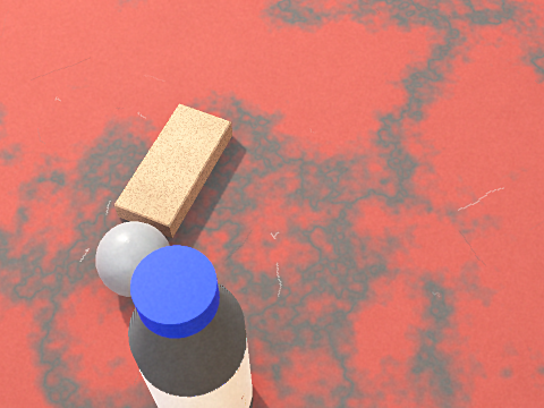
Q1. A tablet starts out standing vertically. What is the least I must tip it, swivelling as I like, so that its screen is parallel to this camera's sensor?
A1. 59°

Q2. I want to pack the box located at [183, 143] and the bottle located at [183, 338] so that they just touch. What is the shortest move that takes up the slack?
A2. 7.2 centimeters

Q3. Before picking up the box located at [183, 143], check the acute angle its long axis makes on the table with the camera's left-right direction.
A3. 66°

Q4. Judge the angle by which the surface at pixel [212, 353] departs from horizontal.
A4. 70°

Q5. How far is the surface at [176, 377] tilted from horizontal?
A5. 70°

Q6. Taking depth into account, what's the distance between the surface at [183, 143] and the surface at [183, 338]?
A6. 19.4 centimeters

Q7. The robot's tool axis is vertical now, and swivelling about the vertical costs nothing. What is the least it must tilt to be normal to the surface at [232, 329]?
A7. 70°

